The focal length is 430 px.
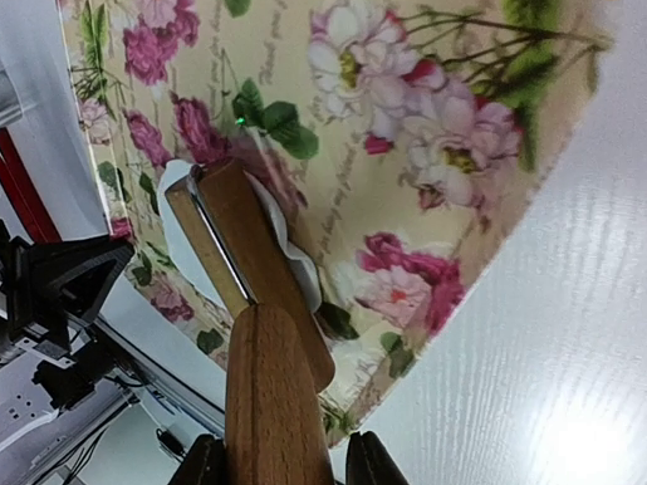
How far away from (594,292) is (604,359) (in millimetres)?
27

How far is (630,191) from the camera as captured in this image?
0.276ft

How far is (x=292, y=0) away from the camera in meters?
0.11

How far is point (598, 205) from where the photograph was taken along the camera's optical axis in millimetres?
91

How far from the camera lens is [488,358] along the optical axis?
0.15 meters

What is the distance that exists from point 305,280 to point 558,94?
11.8cm

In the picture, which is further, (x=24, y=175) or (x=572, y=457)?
(x=24, y=175)

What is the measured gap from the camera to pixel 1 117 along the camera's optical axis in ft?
1.06

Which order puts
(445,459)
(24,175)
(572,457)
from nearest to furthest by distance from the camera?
(572,457), (445,459), (24,175)

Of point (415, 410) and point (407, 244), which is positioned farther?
point (415, 410)

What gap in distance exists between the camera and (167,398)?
1.925ft

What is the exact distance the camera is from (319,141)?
0.435 feet

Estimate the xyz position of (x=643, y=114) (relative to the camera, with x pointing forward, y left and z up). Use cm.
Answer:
(7.3, -6.9, 2.6)

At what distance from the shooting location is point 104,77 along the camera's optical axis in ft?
0.64

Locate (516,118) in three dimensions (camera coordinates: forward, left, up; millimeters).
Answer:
(92, -45, 28)

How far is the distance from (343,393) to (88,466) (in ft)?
3.10

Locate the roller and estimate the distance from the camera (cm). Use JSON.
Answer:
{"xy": [268, 356], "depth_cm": 11.5}

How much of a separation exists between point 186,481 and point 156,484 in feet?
3.96
